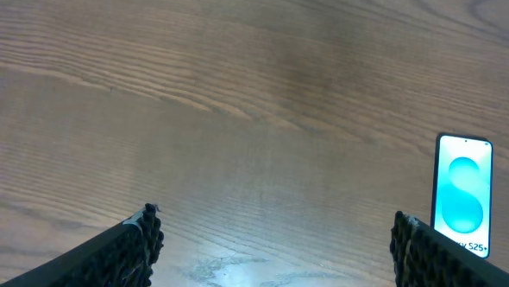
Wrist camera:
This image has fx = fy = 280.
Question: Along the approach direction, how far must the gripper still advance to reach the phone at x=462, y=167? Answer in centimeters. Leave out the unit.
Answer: 25.1

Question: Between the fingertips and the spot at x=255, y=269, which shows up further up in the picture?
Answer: the fingertips

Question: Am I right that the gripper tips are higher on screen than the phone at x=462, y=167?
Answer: no

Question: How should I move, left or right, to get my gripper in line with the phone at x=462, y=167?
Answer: right

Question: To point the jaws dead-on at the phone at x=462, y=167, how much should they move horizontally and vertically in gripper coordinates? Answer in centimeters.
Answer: right: 25.3, then down: 14.0

